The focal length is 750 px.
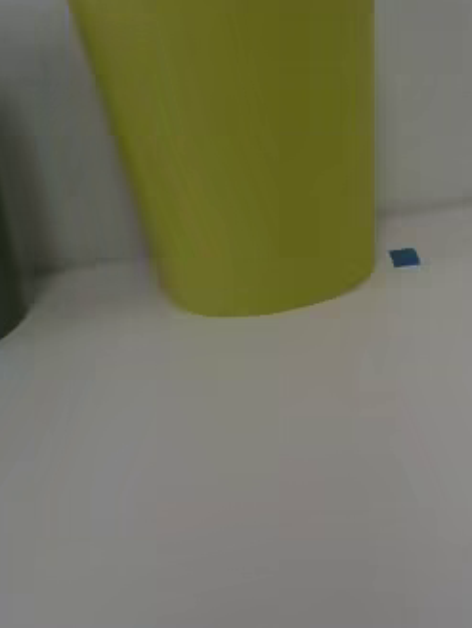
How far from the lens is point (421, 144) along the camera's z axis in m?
0.633

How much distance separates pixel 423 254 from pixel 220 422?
25.0cm

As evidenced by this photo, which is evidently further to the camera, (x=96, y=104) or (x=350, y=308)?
(x=96, y=104)

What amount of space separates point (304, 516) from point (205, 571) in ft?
0.155

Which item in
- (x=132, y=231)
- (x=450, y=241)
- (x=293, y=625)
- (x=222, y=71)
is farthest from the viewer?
(x=132, y=231)

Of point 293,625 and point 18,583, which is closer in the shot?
point 293,625

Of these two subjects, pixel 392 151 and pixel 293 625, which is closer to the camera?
pixel 293 625

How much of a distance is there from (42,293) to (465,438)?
0.407m

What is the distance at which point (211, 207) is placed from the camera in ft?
1.552

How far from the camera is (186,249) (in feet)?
1.633

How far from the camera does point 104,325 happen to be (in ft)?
1.751

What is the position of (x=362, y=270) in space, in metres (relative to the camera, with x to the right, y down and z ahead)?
(0.087, -0.029, 0.521)

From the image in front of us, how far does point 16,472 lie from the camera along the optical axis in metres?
0.365

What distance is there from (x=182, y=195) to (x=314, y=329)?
0.384 feet

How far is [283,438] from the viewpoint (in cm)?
35.2

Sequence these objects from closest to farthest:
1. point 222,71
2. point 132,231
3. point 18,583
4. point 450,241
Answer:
point 18,583 → point 222,71 → point 450,241 → point 132,231

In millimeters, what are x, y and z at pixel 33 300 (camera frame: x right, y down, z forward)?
(-164, -10, 614)

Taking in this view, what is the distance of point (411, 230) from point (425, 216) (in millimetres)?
34

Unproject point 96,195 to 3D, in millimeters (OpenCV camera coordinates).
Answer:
(-119, -100, 652)

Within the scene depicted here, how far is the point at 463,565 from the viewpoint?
0.254 metres

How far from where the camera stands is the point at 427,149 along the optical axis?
0.634 m

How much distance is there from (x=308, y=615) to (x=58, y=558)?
11.0cm

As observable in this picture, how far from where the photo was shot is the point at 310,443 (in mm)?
343
